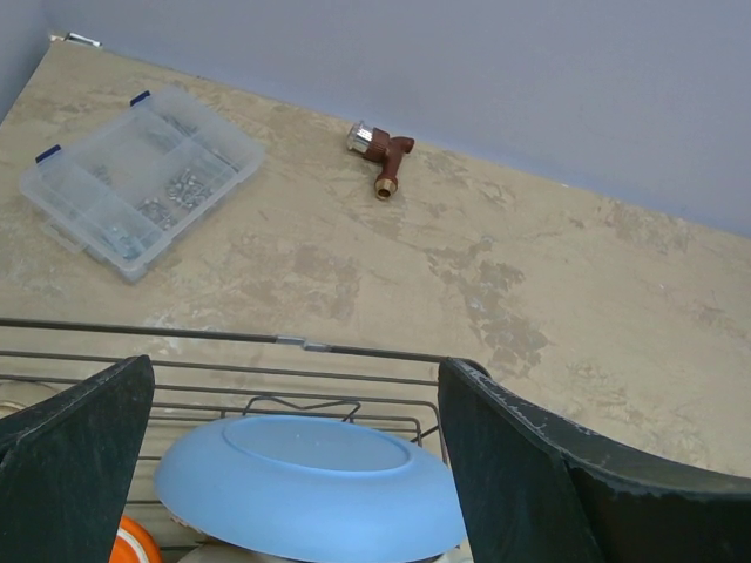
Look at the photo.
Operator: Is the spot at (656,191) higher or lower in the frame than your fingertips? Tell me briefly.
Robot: The spot at (656,191) is higher in the frame.
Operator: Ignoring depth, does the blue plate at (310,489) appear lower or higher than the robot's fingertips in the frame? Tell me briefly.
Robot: The blue plate at (310,489) is lower in the frame.
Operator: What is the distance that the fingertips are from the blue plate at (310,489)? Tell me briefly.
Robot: Close to 12.9 cm.
